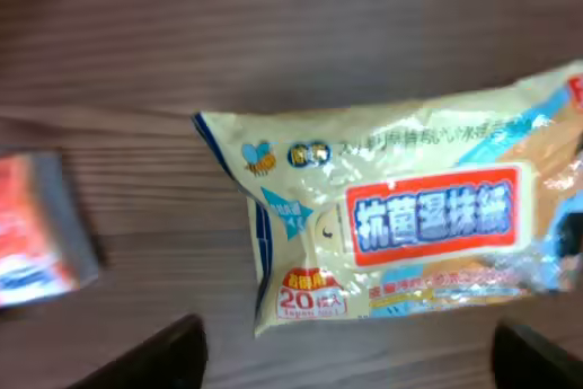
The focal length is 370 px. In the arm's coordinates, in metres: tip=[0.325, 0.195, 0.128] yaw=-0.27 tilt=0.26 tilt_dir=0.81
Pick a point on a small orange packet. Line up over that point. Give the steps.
Small orange packet: at (29, 231)
Spot straight below the gripper: (325, 235)
Offset right in the picture: about -0.148 m
Offset up in the picture: about 0.001 m
Picture right, in the arm's axes = (cos(yaw), sin(yaw)) = (cos(-0.27), sin(-0.27)) = (0.964, -0.267)
Picture up, in the arm's axes = (-sin(yaw), cos(yaw)) = (0.267, 0.964)
Move = offset right * picture right + offset up * picture up = -0.148 * (0.964, -0.267) + 0.001 * (0.267, 0.964) = (-0.142, 0.040) m
Goal = tip + move = (0.325, 0.195) + (-0.142, 0.040) = (0.183, 0.235) m
Length of the move = sqrt((-0.142)^2 + 0.040^2) = 0.148 m
Lined up to begin with (within 0.02 m)? 0.148 >= 0.02, so no
